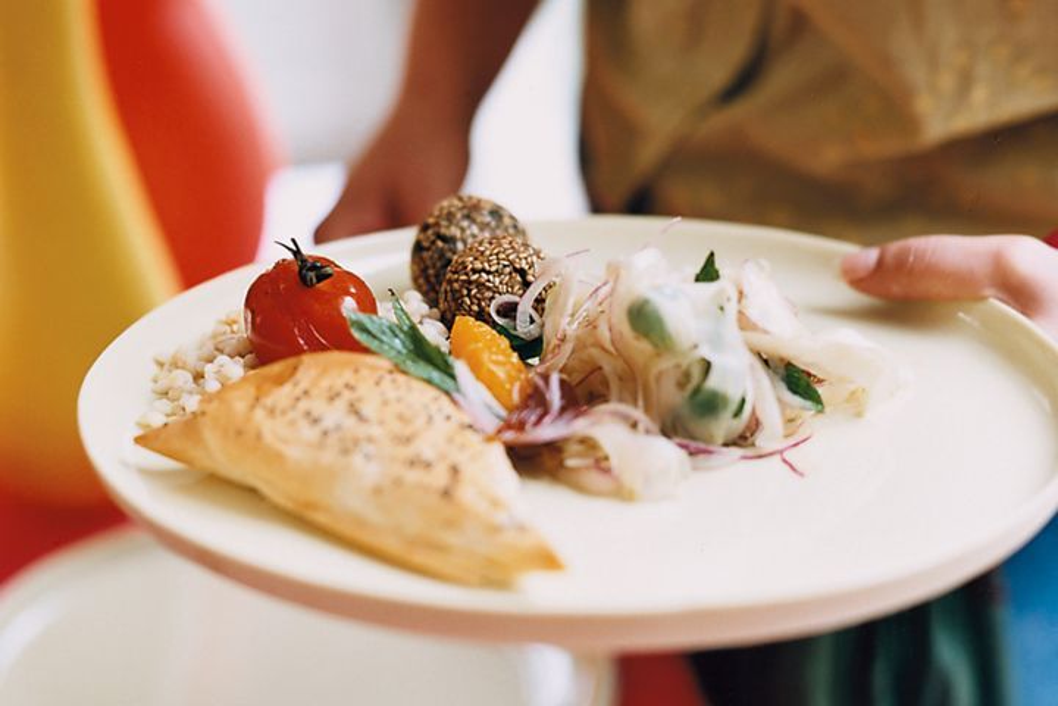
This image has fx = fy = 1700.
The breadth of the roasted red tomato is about 3.8 cm.
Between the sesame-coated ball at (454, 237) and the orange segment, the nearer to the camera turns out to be the orange segment.
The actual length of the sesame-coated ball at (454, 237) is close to 3.7 cm.
